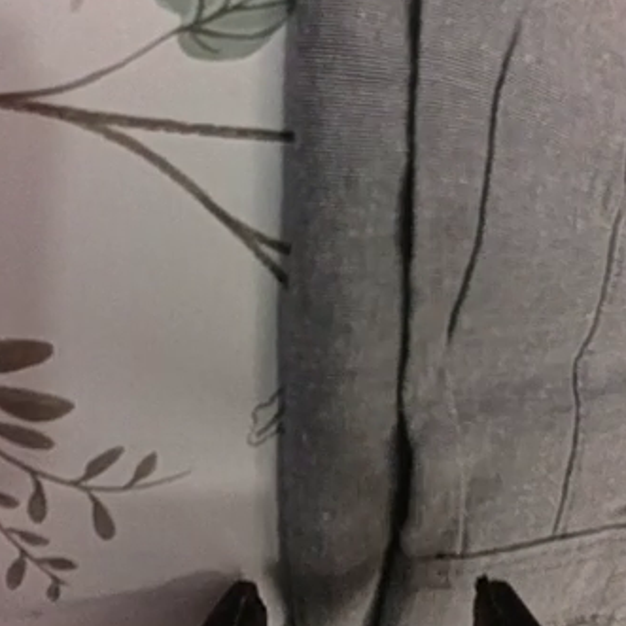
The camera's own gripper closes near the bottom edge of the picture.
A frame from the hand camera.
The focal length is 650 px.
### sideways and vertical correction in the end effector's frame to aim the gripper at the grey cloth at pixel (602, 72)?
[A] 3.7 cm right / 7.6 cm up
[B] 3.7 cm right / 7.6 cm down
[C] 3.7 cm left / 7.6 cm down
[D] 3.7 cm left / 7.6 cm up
A

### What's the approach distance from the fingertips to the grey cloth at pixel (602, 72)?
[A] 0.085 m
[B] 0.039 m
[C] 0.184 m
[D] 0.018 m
B

